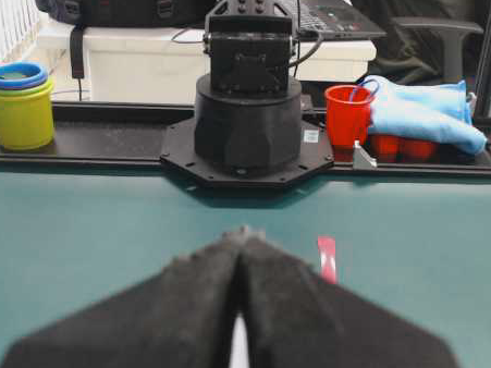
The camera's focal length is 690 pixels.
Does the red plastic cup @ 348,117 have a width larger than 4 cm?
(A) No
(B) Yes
(B)
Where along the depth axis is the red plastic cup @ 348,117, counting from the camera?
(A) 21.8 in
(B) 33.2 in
(B)
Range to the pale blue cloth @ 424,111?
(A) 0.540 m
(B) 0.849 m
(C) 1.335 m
(B)
